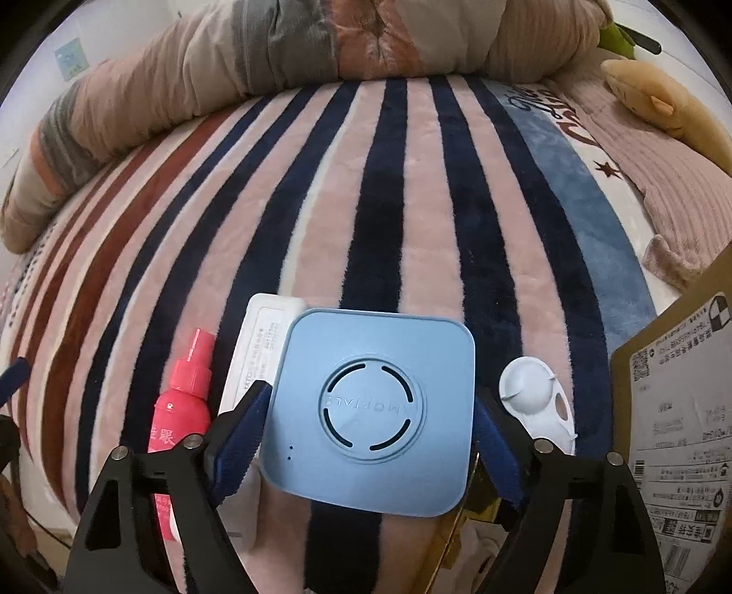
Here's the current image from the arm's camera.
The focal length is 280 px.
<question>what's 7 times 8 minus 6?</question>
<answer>50</answer>
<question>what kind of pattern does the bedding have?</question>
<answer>stripes</answer>
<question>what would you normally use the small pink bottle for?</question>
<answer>it's normally used for spraying out a liquid.</answer>
<question>What is the depth value of the spot at (x=258, y=347)? A rough figure will do. Write numbers in words.</question>
<answer>thirteen centimetres</answer>
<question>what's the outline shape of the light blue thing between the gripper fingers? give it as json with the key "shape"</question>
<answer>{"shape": "rounded square"}</answer>
